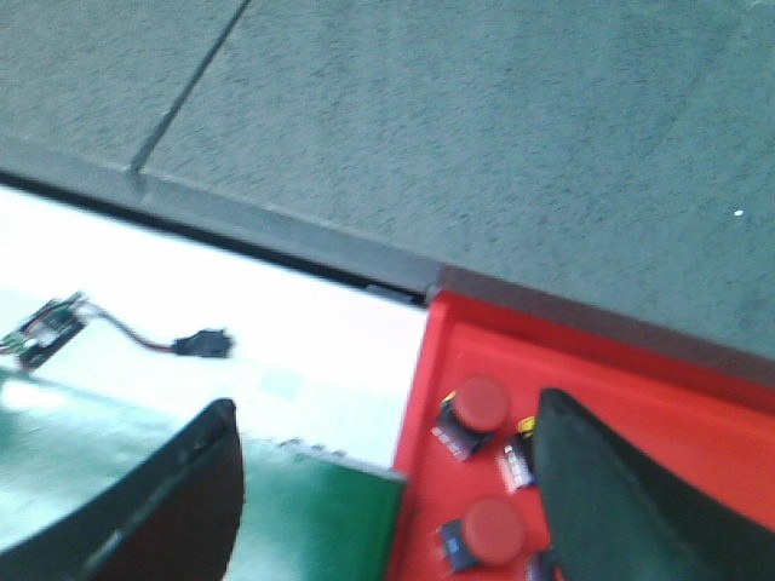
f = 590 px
What about the red button @ (480, 402), within 10 cm of the jaw tips?
=> No.
